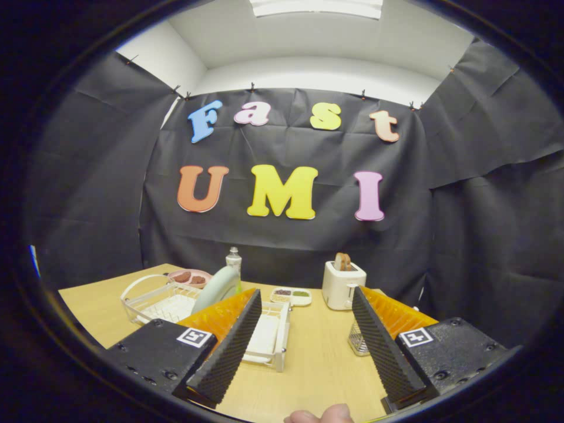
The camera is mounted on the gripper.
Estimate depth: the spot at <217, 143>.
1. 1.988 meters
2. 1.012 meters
2
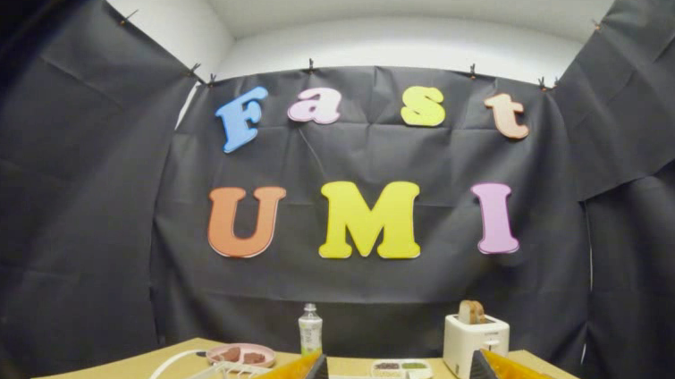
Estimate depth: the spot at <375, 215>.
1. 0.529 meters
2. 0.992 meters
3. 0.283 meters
2
